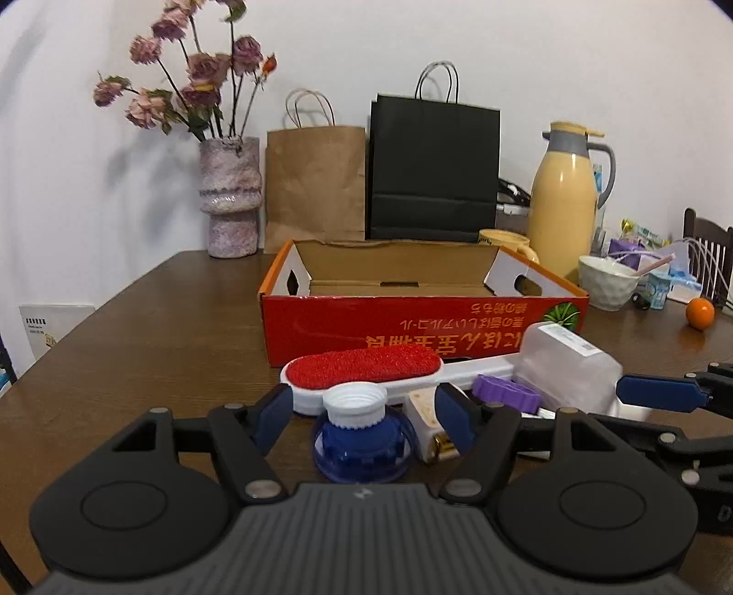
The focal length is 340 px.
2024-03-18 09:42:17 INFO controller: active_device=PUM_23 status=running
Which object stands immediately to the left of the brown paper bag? A vase of flowers stands immediately to the left of the brown paper bag.
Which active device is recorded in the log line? PUM_23
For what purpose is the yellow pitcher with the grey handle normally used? Holding and pouring drinks
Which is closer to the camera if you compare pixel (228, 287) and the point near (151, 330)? the point near (151, 330)
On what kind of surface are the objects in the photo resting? A dark brown table
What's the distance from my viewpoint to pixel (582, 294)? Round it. 31 cm
